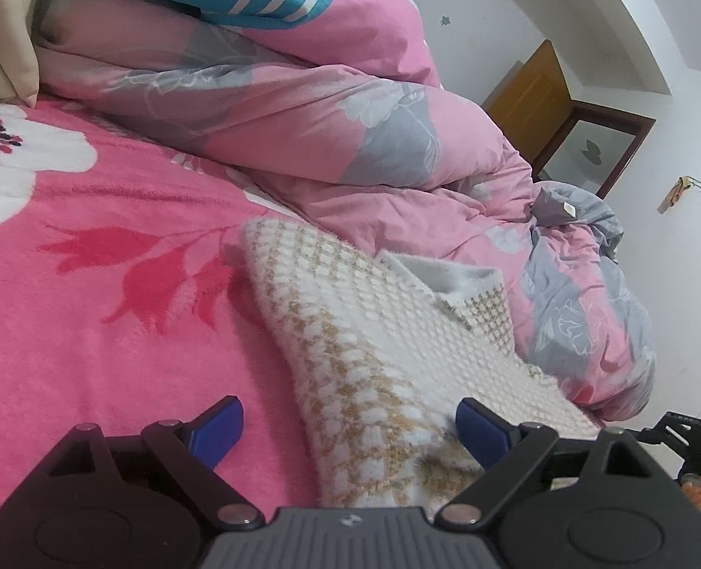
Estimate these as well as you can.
> Is point <638, 250> less than 0.77 m away from where the picture was taken?
No
> Is point <351, 329> less than 0.08 m away from where the picture was taken?
No
> Is point <139, 246> less than 0.12 m away from where the picture was taken?
No
> Is point <438, 0> less than 1 m away from where the picture was taken?
No
> Is point <279, 174> less than 0.95 m away from where the picture was taken?
Yes
> Is point <230, 72> less than 0.6 m away from where the picture was taken?
Yes
